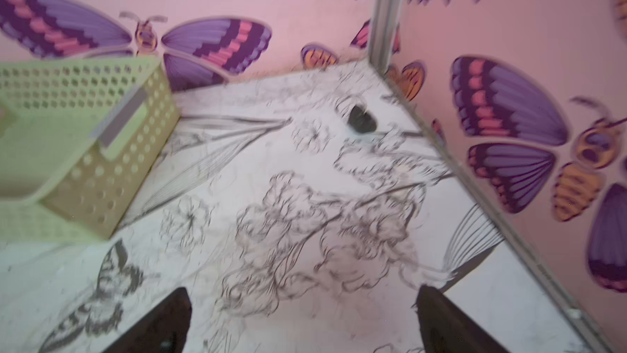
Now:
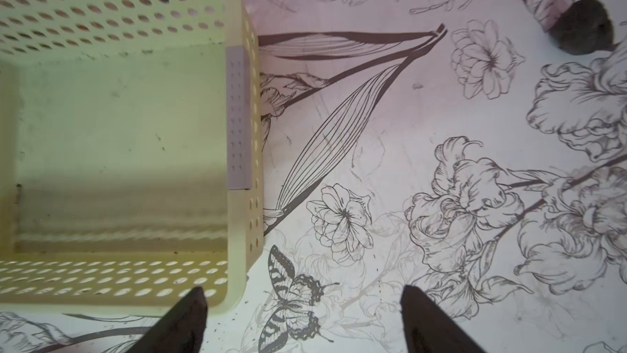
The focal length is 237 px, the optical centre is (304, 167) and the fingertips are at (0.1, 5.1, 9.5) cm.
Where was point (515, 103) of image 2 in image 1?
[327, 156]
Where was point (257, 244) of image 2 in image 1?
[102, 222]
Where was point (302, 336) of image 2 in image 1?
[97, 331]
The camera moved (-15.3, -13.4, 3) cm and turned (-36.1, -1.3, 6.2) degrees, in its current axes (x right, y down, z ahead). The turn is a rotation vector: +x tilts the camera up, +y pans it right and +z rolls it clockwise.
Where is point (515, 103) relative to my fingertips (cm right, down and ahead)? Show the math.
Match in image 1: (327, 156)
Lens distortion: small
Corrected for the turn = (327, 156) rotated by (36.1, 1.3, -6.2) degrees = (328, -27)
Disparity in x = 328 - 515 = -187 px
Pixels from centre = 328 - 304 = 24 px
Depth = (focal length * move right - pixels from centre * move ahead) / disparity = (237 * (-15.3) - 24 * 3) / (-187) = (-3626.1 - 72) / (-187) = -3698.1 / (-187) = 19.8 cm
Right of the camera ≈ 17.7 cm
Down from the camera ≈ -5.0 cm
Offset = (right, down, depth) - fingertips = (17.7, -5.0, 19.8) - (0.1, 5.1, 9.5) = (17.6, -10.1, 10.3) cm
Is that point where the fingertips would close? no
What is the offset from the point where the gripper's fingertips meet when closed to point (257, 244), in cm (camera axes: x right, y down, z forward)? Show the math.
Match in image 1: (102, 222)
Lens distortion: small
Corrected for the turn = (102, 222) rotated by (36.1, 1.3, -6.2) degrees = (104, 90)
Disparity in y = 90 - 244 = -154 px
Pixels from centre = 90 - 167 = -77 px
Depth = (focal length * move down - pixels from centre * move ahead) / disparity = (237 * (-13.4) - (-77) * 3) / (-154) = (-3175.8 - (-231)) / (-154) = -2944.8 / (-154) = 19.1 cm
Right of the camera ≈ -3.8 cm
Down from the camera ≈ 5.8 cm
Offset = (right, down, depth) - fingertips = (-3.8, 5.8, 19.1) - (0.1, 5.1, 9.5) = (-3.9, 0.7, 9.6) cm
Is that point where the fingertips would close? no
